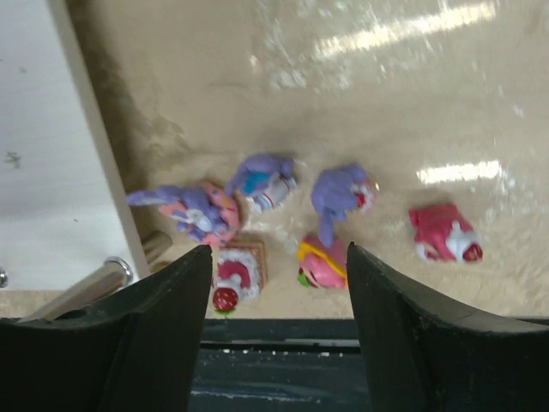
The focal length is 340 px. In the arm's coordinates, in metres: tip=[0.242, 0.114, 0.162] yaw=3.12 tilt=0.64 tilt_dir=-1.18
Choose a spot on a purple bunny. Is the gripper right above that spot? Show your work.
Purple bunny: at (332, 196)
Where the gripper would land: (318, 197)
Error right in the picture ≈ 0.010 m
Error up in the picture ≈ 0.002 m
Picture right, in the arm's axes = (cos(yaw), sin(yaw)) = (cos(3.12), sin(3.12)) = (-1.000, 0.022)
Picture up, in the arm's axes = (-sin(yaw), cos(yaw)) = (-0.022, -1.000)
Move = error right × picture right + error up × picture up = 0.010 × (-1.000, 0.022) + 0.002 × (-0.022, -1.000) = (-0.010, -0.002) m
Goal = tip + move = (0.242, 0.114) + (-0.010, -0.002) = (0.232, 0.112) m
Distance to move = √((-0.010)² + (-0.002)²) = 0.010 m
Lined up (within 0.02 m)? 0.010 < 0.02, so yes
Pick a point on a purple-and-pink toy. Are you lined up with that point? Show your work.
Purple-and-pink toy: at (204, 212)
Where the gripper would land: (318, 197)
Error right in the picture ≈ -0.101 m
Error up in the picture ≈ -0.024 m
Picture right, in the arm's axes = (cos(yaw), sin(yaw)) = (cos(3.12), sin(3.12)) = (-1.000, 0.022)
Picture up, in the arm's axes = (-sin(yaw), cos(yaw)) = (-0.022, -1.000)
Move = error right × picture right + error up × picture up = -0.101 × (-1.000, 0.022) + (-0.024) × (-0.022, -1.000) = (0.102, 0.022) m
Goal = tip + move = (0.242, 0.114) + (0.102, 0.022) = (0.344, 0.136) m
Distance to move = √(0.102² + 0.022²) = 0.104 m
Lined up (within 0.02 m)? 0.104 ≥ 0.02, so no
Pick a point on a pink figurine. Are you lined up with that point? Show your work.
Pink figurine: at (444, 238)
Where the gripper would land: (318, 197)
Error right in the picture ≈ 0.085 m
Error up in the picture ≈ -0.022 m
Picture right, in the arm's axes = (cos(yaw), sin(yaw)) = (cos(3.12), sin(3.12)) = (-1.000, 0.022)
Picture up, in the arm's axes = (-sin(yaw), cos(yaw)) = (-0.022, -1.000)
Move = error right × picture right + error up × picture up = 0.085 × (-1.000, 0.022) + (-0.022) × (-0.022, -1.000) = (-0.085, 0.024) m
Goal = tip + move = (0.242, 0.114) + (-0.085, 0.024) = (0.157, 0.138) m
Distance to move = √((-0.085)² + 0.024²) = 0.088 m
Lined up (within 0.02 m)? 0.088 ≥ 0.02, so no
